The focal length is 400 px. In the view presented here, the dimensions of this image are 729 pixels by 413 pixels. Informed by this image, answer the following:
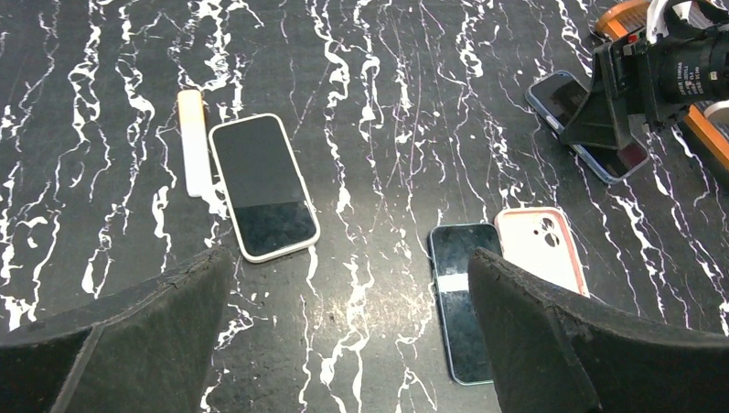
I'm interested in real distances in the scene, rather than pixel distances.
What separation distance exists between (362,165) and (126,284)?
0.25m

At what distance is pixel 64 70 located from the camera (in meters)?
0.42

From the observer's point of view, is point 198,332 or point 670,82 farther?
point 670,82

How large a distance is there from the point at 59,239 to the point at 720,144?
27.96 inches

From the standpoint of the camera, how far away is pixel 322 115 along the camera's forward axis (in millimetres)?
438

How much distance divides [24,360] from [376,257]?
1.098 feet

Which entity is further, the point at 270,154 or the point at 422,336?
the point at 270,154

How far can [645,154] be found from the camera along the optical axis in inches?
18.27

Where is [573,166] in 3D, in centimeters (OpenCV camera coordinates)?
(23.8, -4.6, 45.6)

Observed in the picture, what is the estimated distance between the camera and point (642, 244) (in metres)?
0.43

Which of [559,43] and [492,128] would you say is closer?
[492,128]

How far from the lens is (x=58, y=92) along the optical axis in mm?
406

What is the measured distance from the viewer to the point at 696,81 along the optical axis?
338 millimetres

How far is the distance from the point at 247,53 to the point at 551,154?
0.37m

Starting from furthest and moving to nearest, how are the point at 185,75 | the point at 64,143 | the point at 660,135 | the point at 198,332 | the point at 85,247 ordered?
1. the point at 660,135
2. the point at 185,75
3. the point at 64,143
4. the point at 85,247
5. the point at 198,332

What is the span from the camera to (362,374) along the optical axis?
0.34 meters

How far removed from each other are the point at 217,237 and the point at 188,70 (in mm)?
202

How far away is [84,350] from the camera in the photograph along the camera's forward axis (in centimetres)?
6.7

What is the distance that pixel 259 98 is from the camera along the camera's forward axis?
436 millimetres

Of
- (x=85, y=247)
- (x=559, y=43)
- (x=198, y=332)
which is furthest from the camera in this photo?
(x=559, y=43)

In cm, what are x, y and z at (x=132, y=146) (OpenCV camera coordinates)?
(-23.6, -6.0, 39.4)

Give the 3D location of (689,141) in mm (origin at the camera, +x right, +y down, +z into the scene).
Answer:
(402, -80, 493)

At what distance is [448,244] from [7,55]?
511mm
